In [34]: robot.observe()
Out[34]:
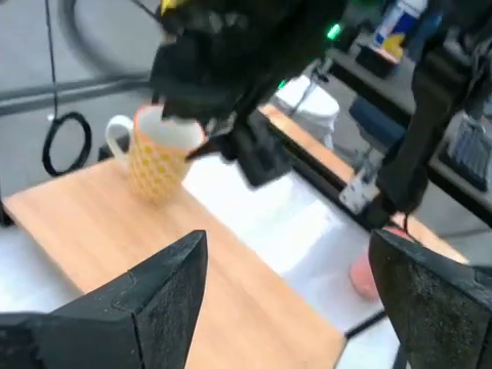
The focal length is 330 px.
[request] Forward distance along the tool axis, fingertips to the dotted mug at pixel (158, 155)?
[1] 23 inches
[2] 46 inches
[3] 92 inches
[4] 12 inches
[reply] 4
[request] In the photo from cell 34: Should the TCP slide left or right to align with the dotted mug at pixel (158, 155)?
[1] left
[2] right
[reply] 1
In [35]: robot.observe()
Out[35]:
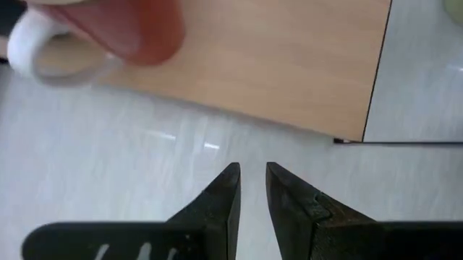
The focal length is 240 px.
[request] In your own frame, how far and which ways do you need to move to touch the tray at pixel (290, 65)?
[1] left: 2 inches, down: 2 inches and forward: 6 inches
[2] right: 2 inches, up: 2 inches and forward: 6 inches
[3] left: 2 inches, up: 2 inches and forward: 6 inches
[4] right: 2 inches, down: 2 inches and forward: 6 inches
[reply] 2
